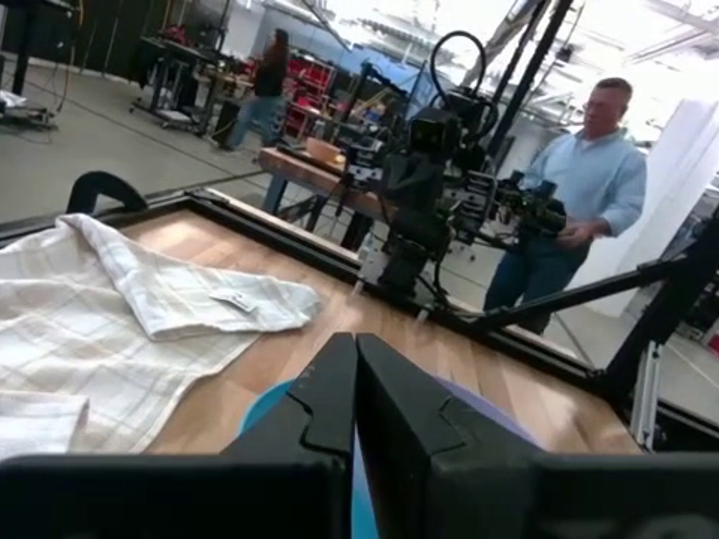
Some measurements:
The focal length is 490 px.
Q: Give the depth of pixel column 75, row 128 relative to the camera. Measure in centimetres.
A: Seen from the camera, pixel column 75, row 128 lies at a depth of 415.1 cm.
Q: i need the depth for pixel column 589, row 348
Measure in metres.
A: In this image, the depth of pixel column 589, row 348 is roughly 3.845 m.
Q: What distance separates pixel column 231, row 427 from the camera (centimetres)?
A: The estimated depth of pixel column 231, row 427 from the camera is 36.2 cm.
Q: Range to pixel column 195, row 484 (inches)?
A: Seen from the camera, pixel column 195, row 484 lies at a depth of 1.3 in.
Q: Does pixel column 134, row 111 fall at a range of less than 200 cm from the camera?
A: no
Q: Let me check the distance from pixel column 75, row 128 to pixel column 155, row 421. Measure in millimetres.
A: The segment joining pixel column 75, row 128 and pixel column 155, row 421 has a length of 4732 mm.
